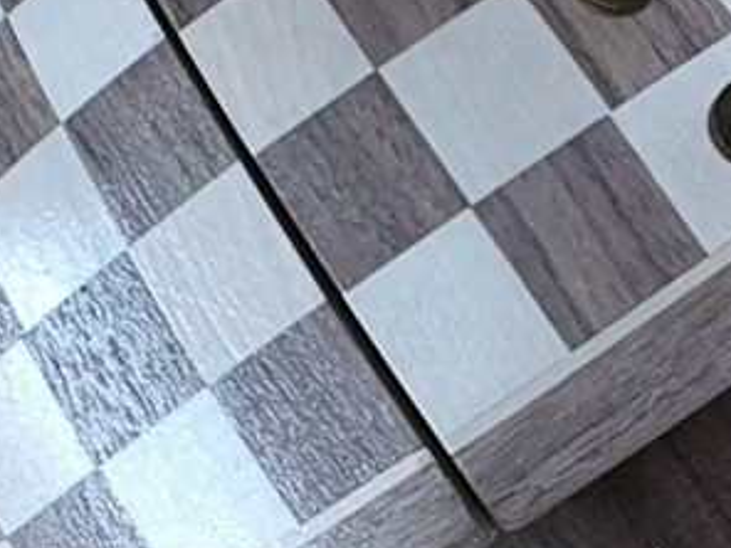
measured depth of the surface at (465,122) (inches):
6
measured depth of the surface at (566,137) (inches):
6
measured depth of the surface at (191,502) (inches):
6
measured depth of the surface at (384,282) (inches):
6
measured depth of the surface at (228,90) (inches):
6
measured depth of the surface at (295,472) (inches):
6
